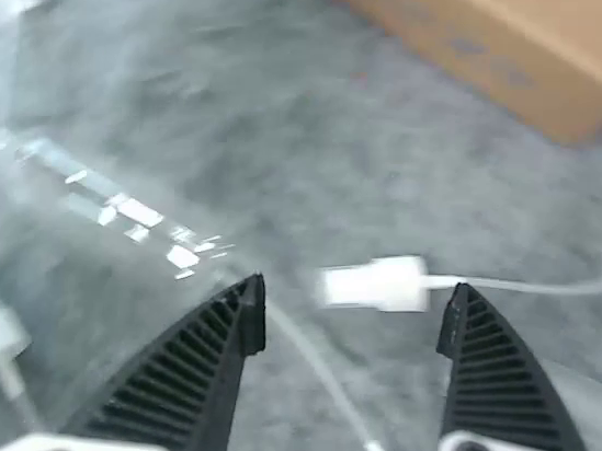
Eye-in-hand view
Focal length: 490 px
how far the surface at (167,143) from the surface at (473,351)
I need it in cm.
Taking depth into account, the surface at (167,143) and the surface at (473,351) are 17.2 cm apart.
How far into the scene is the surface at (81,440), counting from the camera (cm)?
The surface at (81,440) sits 7.7 cm from the camera.
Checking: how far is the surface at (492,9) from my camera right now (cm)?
From the viewpoint of this photo, the surface at (492,9) is 18.9 cm away.
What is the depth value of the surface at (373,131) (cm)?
Seen from the camera, the surface at (373,131) lies at a depth of 22.7 cm.
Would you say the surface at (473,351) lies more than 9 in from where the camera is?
nope
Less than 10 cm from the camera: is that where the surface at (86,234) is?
nope
